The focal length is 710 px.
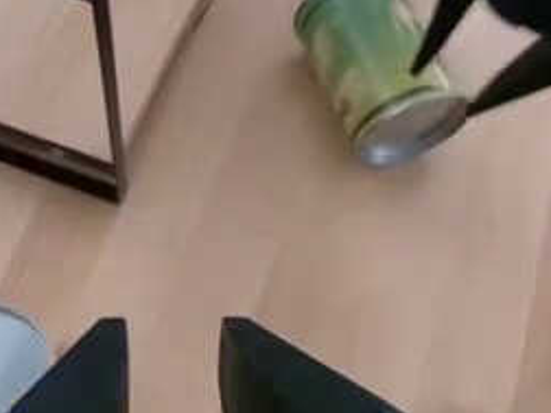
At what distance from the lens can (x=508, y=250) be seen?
445mm

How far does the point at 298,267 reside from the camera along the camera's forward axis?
420 mm

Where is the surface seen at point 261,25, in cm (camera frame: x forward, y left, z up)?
(49.5, 1.1, 12.2)

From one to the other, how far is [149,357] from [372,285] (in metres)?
0.132

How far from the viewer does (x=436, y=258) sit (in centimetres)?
43.6

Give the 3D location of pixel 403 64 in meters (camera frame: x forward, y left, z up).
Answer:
(0.412, -0.066, 0.076)

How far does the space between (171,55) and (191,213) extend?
95 millimetres

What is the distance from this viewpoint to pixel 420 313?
41.9 centimetres

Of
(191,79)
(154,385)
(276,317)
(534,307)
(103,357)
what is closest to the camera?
(103,357)

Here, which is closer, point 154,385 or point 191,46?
point 154,385

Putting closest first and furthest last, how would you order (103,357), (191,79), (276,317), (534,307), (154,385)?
(103,357) → (154,385) → (276,317) → (534,307) → (191,79)

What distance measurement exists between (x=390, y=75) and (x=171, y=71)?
141 mm

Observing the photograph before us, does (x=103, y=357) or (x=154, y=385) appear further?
(x=154, y=385)

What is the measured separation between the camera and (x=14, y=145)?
399 millimetres

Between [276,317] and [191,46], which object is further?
[191,46]

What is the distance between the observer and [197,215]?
42.6 centimetres

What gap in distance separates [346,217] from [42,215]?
18.0cm

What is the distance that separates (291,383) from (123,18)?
0.380 metres

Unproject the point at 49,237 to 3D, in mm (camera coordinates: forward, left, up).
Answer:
(404, 132, -18)

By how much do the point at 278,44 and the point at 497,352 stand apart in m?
0.231

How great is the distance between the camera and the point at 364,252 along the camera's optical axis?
0.430m

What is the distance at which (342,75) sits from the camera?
42.5 centimetres

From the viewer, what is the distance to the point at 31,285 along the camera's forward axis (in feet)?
1.277
